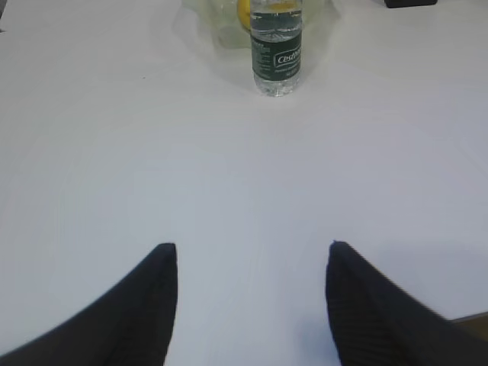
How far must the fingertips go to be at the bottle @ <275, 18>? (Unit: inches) About 13.8 inches.
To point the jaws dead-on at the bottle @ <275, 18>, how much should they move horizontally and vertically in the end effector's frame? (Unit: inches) 1.1 inches right and 3.3 inches up.
